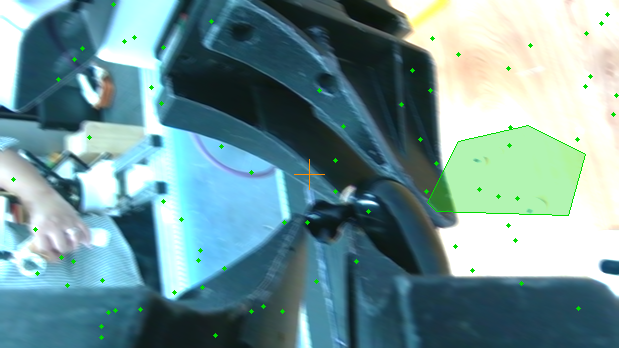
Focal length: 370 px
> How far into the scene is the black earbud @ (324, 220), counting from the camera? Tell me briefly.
I'd estimate 13.8 centimetres.
